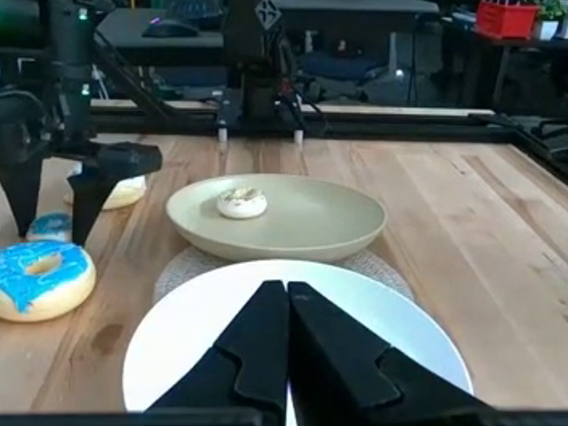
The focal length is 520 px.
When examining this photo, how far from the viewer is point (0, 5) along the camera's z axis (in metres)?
0.34

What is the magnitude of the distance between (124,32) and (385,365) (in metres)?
1.35

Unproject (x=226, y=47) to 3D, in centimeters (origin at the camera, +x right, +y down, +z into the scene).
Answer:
(-7.7, -21.5, 67.9)

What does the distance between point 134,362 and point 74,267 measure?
11.7 centimetres

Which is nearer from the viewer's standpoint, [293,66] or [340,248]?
[340,248]

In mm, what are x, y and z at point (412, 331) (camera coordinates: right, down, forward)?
(81, 76, 341)

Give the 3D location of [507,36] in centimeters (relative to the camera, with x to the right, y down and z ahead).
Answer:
(100.5, -80.2, 245.5)

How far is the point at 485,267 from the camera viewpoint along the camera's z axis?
46.5 centimetres

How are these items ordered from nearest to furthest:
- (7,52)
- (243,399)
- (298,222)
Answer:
(243,399)
(7,52)
(298,222)

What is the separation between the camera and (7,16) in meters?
0.35

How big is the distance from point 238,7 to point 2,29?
35.0 cm

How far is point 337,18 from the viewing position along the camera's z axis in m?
1.33

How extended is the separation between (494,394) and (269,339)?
0.30m

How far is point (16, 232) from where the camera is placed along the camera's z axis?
1.546ft

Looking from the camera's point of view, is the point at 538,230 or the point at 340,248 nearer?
the point at 340,248

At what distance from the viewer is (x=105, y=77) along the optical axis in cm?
76.6

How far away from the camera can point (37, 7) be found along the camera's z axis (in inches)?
14.74

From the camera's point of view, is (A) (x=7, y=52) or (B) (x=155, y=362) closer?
(B) (x=155, y=362)

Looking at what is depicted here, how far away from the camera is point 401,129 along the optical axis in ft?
2.59

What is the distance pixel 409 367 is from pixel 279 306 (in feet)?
0.09

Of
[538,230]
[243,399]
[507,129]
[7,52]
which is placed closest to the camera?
[243,399]

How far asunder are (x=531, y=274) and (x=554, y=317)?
0.06 metres

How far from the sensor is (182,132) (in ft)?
2.50
